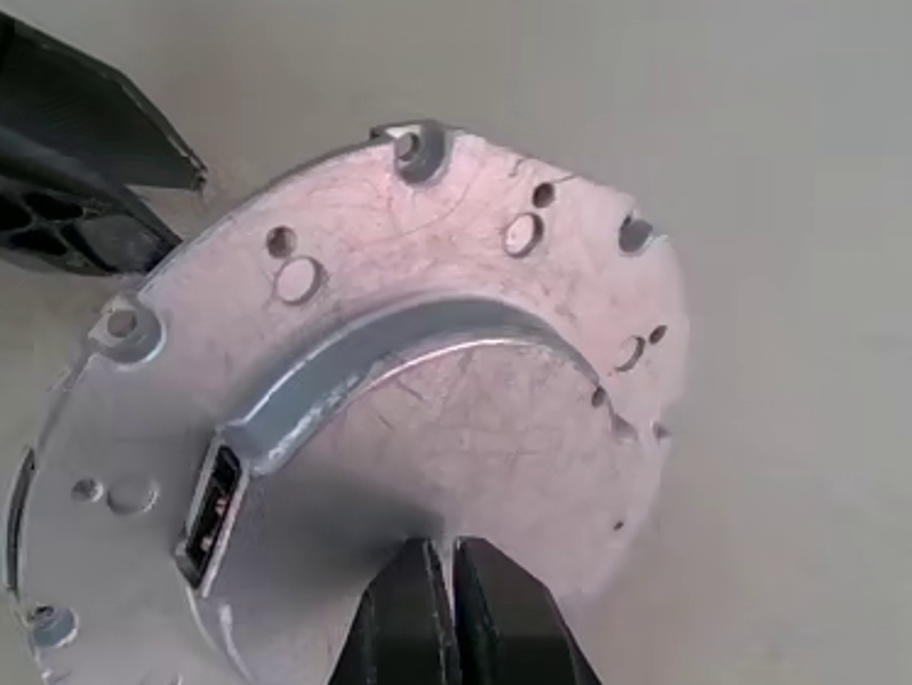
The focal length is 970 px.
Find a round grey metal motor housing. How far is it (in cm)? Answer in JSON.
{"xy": [426, 338], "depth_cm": 9.9}
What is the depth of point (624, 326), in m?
0.122
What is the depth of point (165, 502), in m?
0.105
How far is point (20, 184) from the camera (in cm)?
16.2
